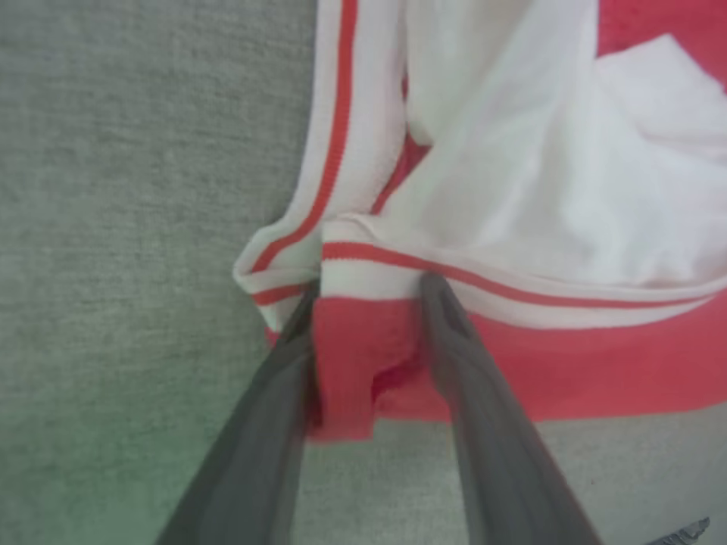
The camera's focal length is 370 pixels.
Camera-to-point at (681, 183) range in centimeters? Digits only. 10.6
Camera-to-point at (436, 39) range in centimeters? Digits only. 8.0
Camera-to-point at (428, 505) range in centimeters? Digits only. 12.1
Camera-to-point at (232, 327) range in centimeters? Digits only. 8.8
